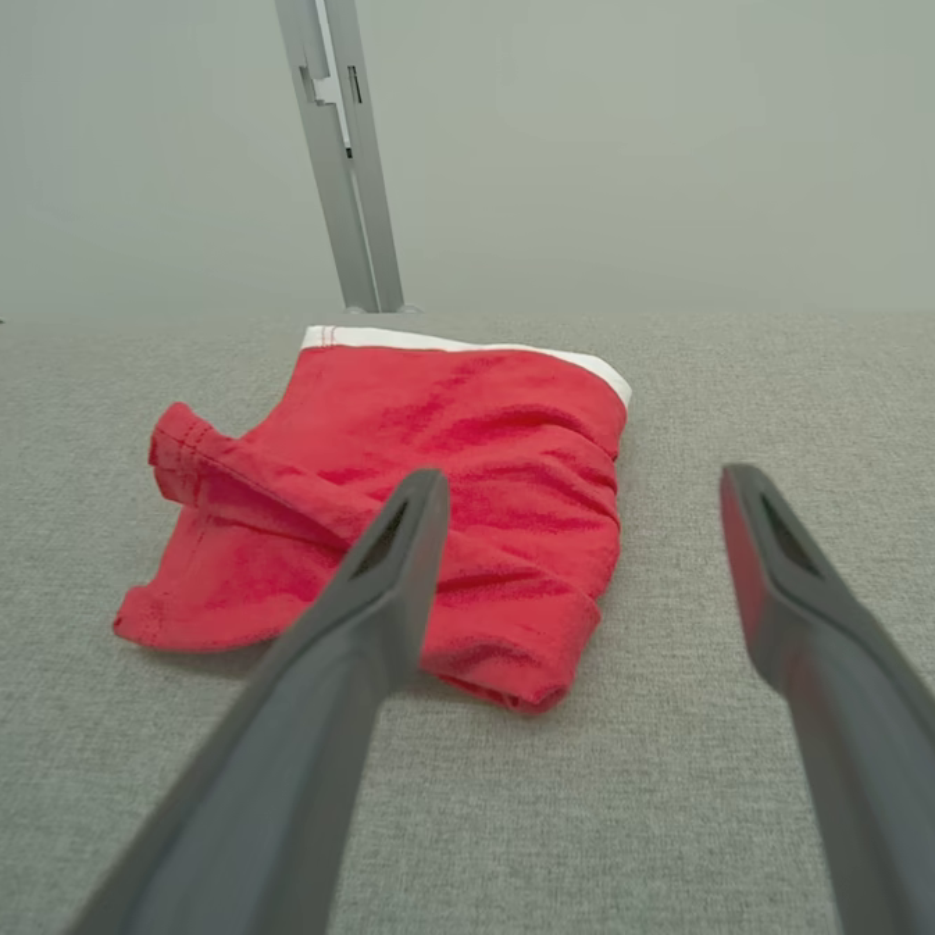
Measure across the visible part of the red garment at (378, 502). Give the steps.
True size ≈ 16.4 cm
Edges: (152, 463), (619, 544)
Apparent size = √((619 − 152)² + (544 − 463)²) = 474 px
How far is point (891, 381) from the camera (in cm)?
38.5
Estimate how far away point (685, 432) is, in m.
0.336
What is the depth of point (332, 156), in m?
0.755
